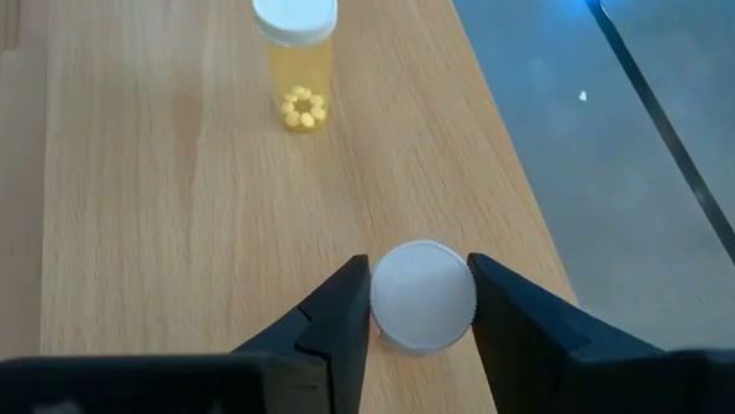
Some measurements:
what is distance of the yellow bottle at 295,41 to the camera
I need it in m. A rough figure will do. Around 0.12 m.
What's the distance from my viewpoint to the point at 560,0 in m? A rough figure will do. Around 1.70 m.
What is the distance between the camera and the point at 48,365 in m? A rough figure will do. Around 0.04 m.
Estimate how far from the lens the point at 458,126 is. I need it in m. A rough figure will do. Around 0.19 m.
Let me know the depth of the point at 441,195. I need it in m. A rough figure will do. Around 0.17 m.
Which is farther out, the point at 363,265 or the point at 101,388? The point at 363,265.
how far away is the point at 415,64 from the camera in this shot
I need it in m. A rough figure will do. Around 0.20 m.
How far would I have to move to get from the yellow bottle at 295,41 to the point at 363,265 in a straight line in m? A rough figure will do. Around 0.07 m.
